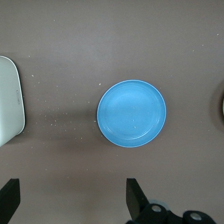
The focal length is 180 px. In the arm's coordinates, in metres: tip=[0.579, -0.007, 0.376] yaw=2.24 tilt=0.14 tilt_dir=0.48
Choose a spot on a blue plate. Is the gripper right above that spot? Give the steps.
Blue plate: at (131, 113)
Spot straight below the gripper: (85, 105)
Gap right in the picture ≈ 0.137 m
Gap up in the picture ≈ -0.025 m
Picture right, in the arm's axes = (cos(yaw), sin(yaw)) = (cos(2.24), sin(2.24)) = (-0.620, 0.784)
Picture up, in the arm's axes = (-sin(yaw), cos(yaw)) = (-0.784, -0.620)
Move = gap right × picture right + gap up × picture up = 0.137 × (-0.620, 0.784) + (-0.025) × (-0.784, -0.620) = (-0.065, 0.123) m
Goal = tip + move = (0.579, -0.007) + (-0.065, 0.123) = (0.514, 0.116) m
Distance to move = √((-0.065)² + 0.123²) = 0.139 m
Lined up (within 0.02 m)? 0.139 ≥ 0.02, so no
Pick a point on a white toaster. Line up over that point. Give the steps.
White toaster: at (2, 100)
Spot straight below the gripper: (85, 105)
Gap right in the picture ≈ -0.182 m
Gap up in the picture ≈ 0.041 m
Picture right, in the arm's axes = (cos(yaw), sin(yaw)) = (cos(2.24), sin(2.24)) = (-0.620, 0.784)
Picture up, in the arm's axes = (-sin(yaw), cos(yaw)) = (-0.784, -0.620)
Move = gap right × picture right + gap up × picture up = -0.182 × (-0.620, 0.784) + 0.041 × (-0.784, -0.620) = (0.081, -0.168) m
Goal = tip + move = (0.579, -0.007) + (0.081, -0.168) = (0.660, -0.175) m
Distance to move = √(0.081² + (-0.168)²) = 0.187 m
Lined up to begin with (within 0.02 m)? 0.187 ≥ 0.02, so no
